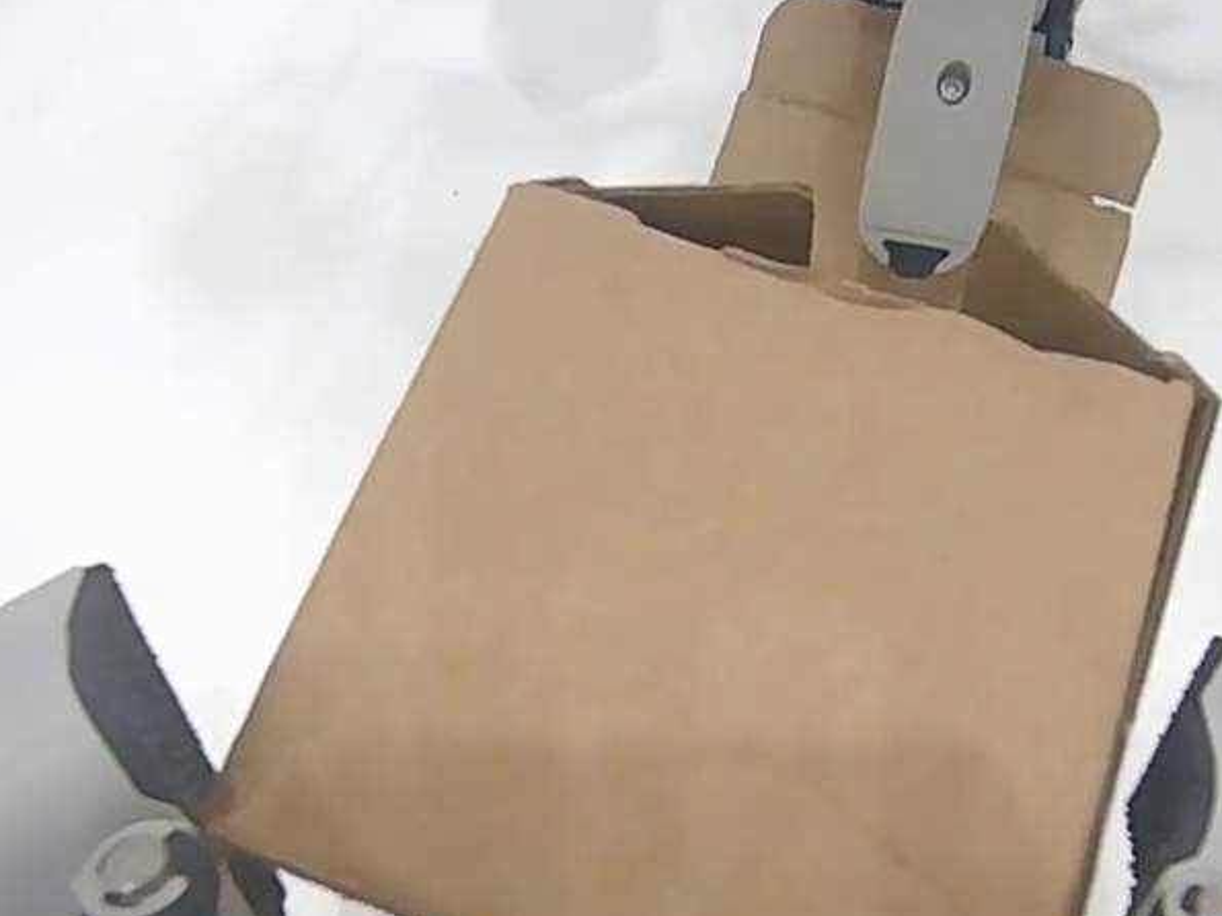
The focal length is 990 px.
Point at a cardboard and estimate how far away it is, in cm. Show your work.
Pixel: (715, 654)
Edges: (382, 443), (1120, 743)
Size in the image = sqrt((1120 - 382)^2 + (743 - 443)^2) = 797 px
Real size: about 8.4 cm
Distance = focal length * real size / size in the image = 990 * 8.4 / 797 = 10.4 cm
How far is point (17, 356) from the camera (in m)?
0.211
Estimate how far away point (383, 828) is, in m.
0.091
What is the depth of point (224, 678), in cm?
18.2
